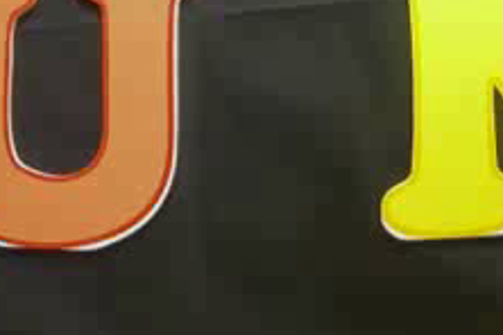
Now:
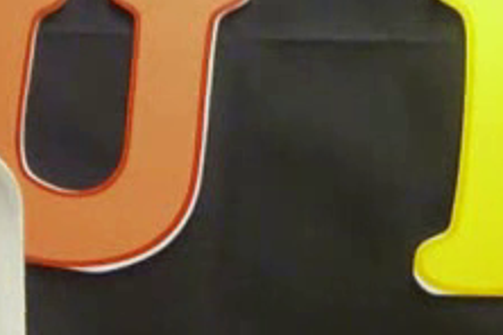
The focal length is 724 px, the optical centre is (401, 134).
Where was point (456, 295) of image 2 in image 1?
[425, 239]
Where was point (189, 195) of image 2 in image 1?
[167, 169]
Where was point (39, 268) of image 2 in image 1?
[35, 251]
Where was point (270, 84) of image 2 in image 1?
[234, 56]
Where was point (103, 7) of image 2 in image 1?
[71, 2]
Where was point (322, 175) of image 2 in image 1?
[287, 136]
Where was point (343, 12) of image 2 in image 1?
out of view
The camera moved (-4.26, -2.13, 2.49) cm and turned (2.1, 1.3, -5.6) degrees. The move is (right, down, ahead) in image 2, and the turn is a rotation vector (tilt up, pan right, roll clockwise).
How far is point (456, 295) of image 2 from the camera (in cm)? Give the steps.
Same point in image 1: (425, 239)
Lens distortion: too large to triangulate
Depth ≈ 50.0 cm
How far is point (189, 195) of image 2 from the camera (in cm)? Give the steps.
Same point in image 1: (167, 169)
Lens distortion: too large to triangulate
Depth ≈ 52.1 cm
